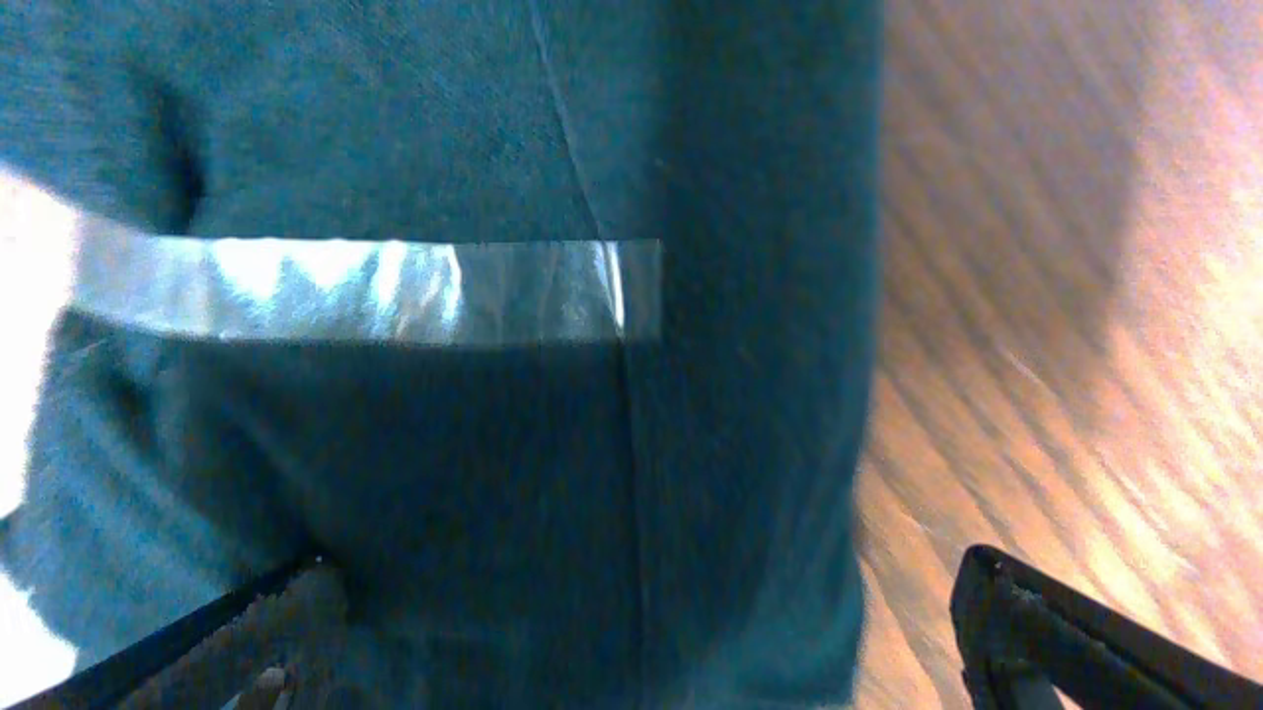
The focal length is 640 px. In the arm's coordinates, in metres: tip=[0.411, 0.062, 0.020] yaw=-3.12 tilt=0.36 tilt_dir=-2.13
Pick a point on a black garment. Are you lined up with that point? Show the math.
Black garment: pixel (573, 503)
Going straight down, the gripper lands at: (609, 530)
Gap right in the image: about -0.006 m
Gap up in the image: about 0.005 m
Image right, in the arm's axes = (cos(yaw), sin(yaw)) = (cos(-3.12), sin(-3.12)) = (-1.000, -0.022)
Image up, in the arm's axes = (-sin(yaw), cos(yaw)) = (0.022, -1.000)
Move = gap right * image right + gap up * image up = -0.006 * (-1.000, -0.022) + 0.005 * (0.022, -1.000) = (0.006, -0.005) m
New position = tip + move = (0.411, 0.062) + (0.006, -0.005) = (0.417, 0.057) m
Distance to move = sqrt(0.006^2 + (-0.005)^2) = 0.008 m
Lined up (within 0.02 m)? 0.008 < 0.02, so yes
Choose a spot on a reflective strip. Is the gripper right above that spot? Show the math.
Reflective strip: pixel (225, 288)
Going straight down, the gripper lands at: (609, 530)
Gap right in the image: about -0.060 m
Gap up in the image: about 0.041 m
Image right, in the arm's axes = (cos(yaw), sin(yaw)) = (cos(-3.12), sin(-3.12)) = (-1.000, -0.022)
Image up, in the arm's axes = (-sin(yaw), cos(yaw)) = (0.022, -1.000)
Move = gap right * image right + gap up * image up = -0.060 * (-1.000, -0.022) + 0.041 * (0.022, -1.000) = (0.061, -0.040) m
New position = tip + move = (0.411, 0.062) + (0.061, -0.040) = (0.472, 0.022) m
Distance to move = sqrt(0.061^2 + (-0.040)^2) = 0.073 m
Lined up (within 0.02 m)? 0.073 >= 0.02, so no
